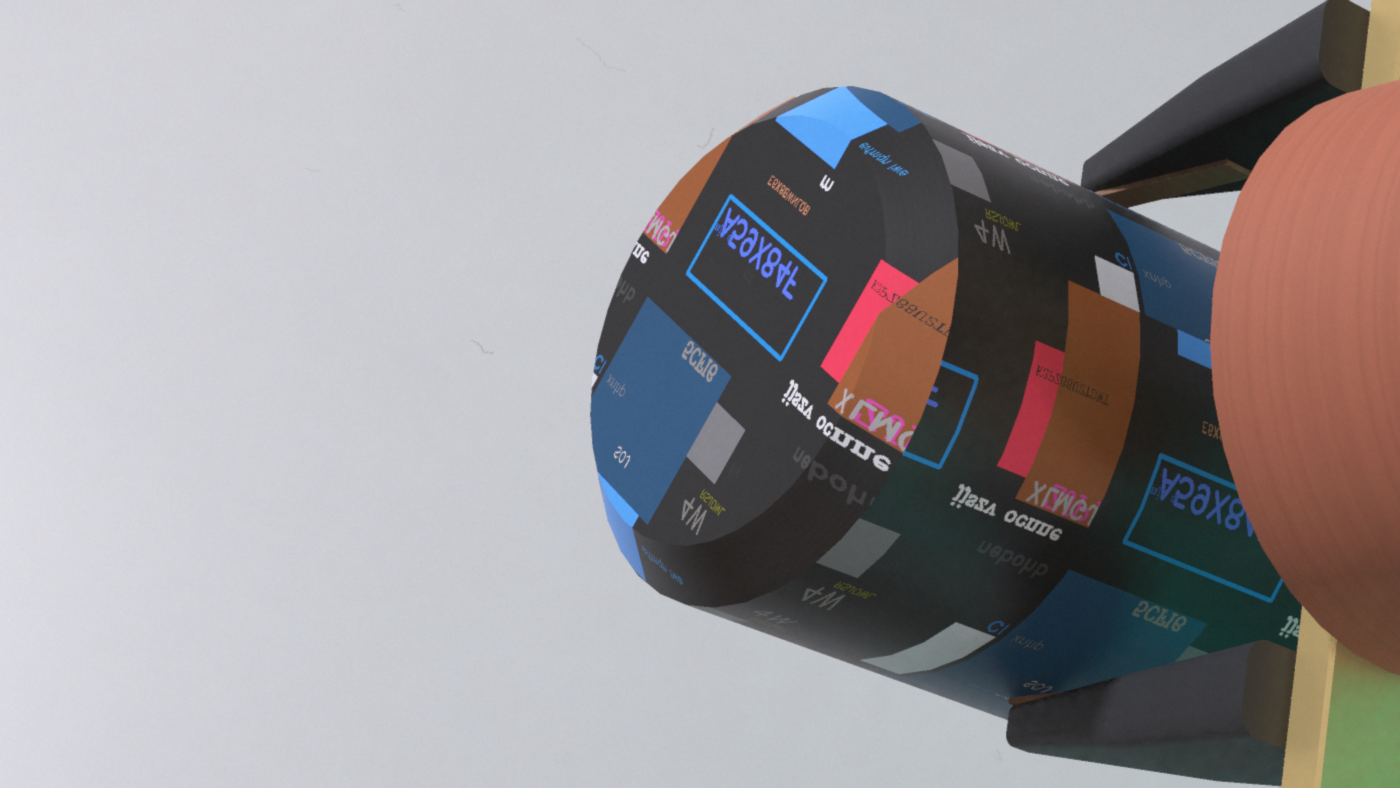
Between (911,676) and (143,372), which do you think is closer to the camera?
(911,676)

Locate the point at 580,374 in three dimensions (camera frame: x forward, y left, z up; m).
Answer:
(1.362, 0.040, 0.007)

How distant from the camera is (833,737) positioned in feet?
4.313

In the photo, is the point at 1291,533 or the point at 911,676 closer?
the point at 1291,533

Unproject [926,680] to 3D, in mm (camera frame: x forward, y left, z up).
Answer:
(508, -28, -36)

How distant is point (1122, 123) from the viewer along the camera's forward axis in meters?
1.402

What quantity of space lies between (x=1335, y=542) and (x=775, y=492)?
6.9cm

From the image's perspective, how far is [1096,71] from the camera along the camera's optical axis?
1.410 meters

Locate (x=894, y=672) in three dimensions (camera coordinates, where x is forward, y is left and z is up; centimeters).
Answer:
(50.7, -2.4, -3.5)

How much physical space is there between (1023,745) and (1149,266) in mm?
61

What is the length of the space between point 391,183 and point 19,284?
130mm

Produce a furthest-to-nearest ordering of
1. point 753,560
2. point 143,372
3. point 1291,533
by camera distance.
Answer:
1. point 143,372
2. point 753,560
3. point 1291,533

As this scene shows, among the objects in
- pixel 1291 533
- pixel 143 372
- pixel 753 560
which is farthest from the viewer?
pixel 143 372

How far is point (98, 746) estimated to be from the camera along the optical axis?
1.308m

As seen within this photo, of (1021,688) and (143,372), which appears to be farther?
(143,372)

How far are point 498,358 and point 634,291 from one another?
0.852m

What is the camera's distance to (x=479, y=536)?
4.391 ft

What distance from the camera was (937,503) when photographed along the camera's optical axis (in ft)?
1.563

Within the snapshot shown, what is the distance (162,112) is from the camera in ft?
4.579

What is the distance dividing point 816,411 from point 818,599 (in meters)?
0.024

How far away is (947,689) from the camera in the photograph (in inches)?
20.11

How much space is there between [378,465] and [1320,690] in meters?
0.906

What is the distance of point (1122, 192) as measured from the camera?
1.719 ft
